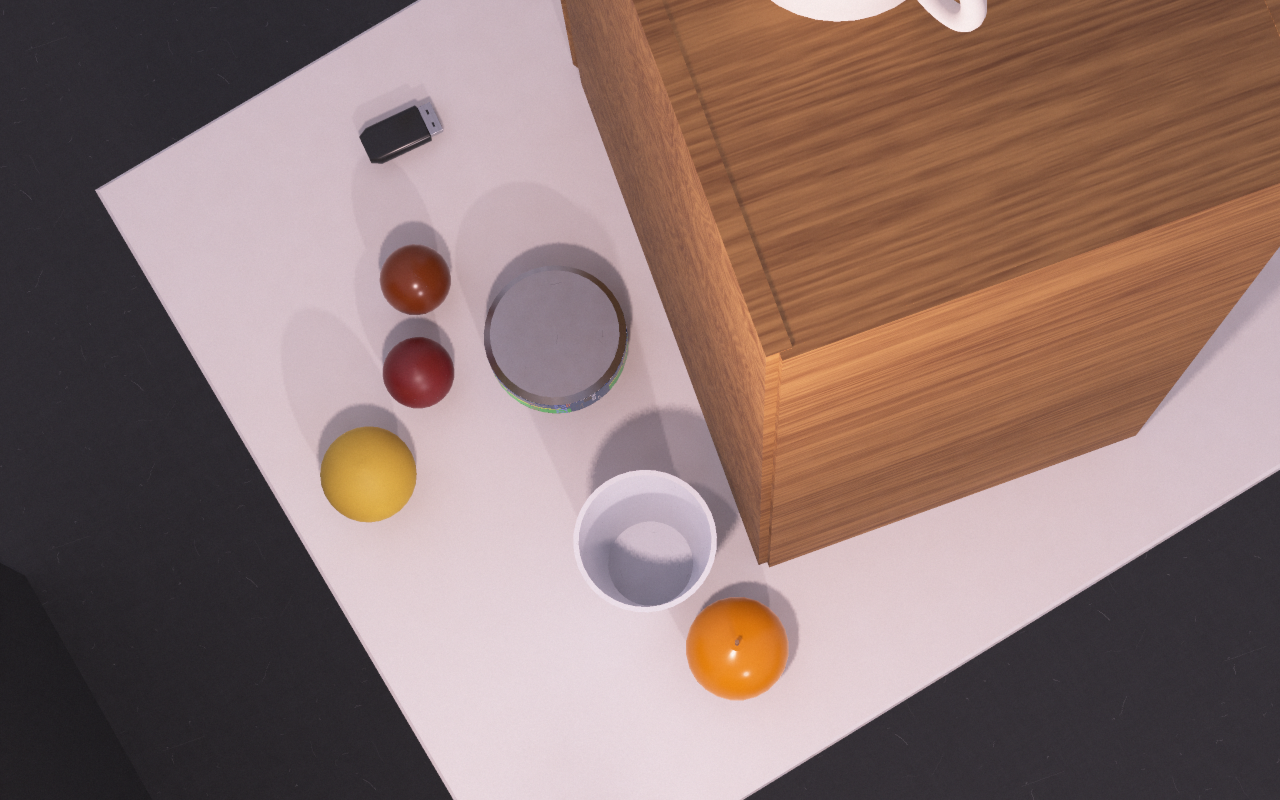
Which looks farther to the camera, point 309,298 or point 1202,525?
point 1202,525

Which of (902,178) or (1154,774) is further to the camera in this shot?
(1154,774)

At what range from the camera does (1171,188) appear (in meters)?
1.12

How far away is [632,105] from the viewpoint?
1371mm

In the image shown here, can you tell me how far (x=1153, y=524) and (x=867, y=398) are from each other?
500mm

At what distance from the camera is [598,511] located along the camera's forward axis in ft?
5.42

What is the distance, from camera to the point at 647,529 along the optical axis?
1721 millimetres

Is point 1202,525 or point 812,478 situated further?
point 1202,525

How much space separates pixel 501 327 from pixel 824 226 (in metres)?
0.61

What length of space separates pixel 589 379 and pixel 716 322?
1.273ft

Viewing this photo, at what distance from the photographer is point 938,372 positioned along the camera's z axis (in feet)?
4.15

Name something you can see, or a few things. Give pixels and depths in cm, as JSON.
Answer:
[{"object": "ball", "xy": [415, 279], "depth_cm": 171.6}]

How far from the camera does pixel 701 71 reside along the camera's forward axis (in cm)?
113.8

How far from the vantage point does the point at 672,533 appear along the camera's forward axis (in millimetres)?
1720

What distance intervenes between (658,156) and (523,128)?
46.8 cm

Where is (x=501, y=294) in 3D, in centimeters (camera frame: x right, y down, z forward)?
(-8.2, -6.3, 172.1)

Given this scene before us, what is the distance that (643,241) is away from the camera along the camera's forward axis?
1710 millimetres

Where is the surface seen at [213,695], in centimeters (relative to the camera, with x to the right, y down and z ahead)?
(-37.5, 26.0, 254.0)
